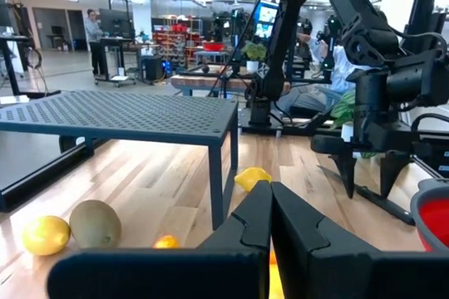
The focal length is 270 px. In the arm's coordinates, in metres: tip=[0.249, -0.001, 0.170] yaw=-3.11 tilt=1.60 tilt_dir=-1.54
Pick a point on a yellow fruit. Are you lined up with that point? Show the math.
Yellow fruit: at (47, 232)
Going straight down, the gripper lands: below the picture
Error right in the picture ~ -0.246 m
Error up in the picture ~ 0.181 m
Picture right, in the arm's axes = (cos(yaw), sin(yaw)) = (cos(-3.11), sin(-3.11)) = (-1.000, -0.032)
Picture up, in the arm's axes = (-sin(yaw), cos(yaw)) = (0.032, -1.000)
Move = error right * picture right + error up * picture up = -0.246 * (-1.000, -0.032) + 0.181 * (0.032, -1.000) = (0.252, -0.173) m
Target = tip + move = (0.249, -0.001) + (0.252, -0.173) = (0.501, -0.174) m
Distance to move = sqrt(0.252**2 + (-0.173)**2) = 0.306 m
Lined up (within 0.02 m)? 0.306 >= 0.02, so no
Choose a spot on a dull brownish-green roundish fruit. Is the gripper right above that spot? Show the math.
Dull brownish-green roundish fruit: at (93, 219)
Going straight down, the gripper lands: below the picture
Error right in the picture ~ -0.201 m
Error up in the picture ~ 0.203 m
Picture right, in the arm's axes = (cos(yaw), sin(yaw)) = (cos(-3.11), sin(-3.11)) = (-1.000, -0.032)
Picture up, in the arm's axes = (-sin(yaw), cos(yaw)) = (0.032, -1.000)
Move = error right * picture right + error up * picture up = -0.201 * (-1.000, -0.032) + 0.203 * (0.032, -1.000) = (0.207, -0.197) m
Target = tip + move = (0.249, -0.001) + (0.207, -0.197) = (0.456, -0.198) m
Distance to move = sqrt(0.207**2 + (-0.197)**2) = 0.286 m
Lined up (within 0.02 m)? 0.286 >= 0.02, so no
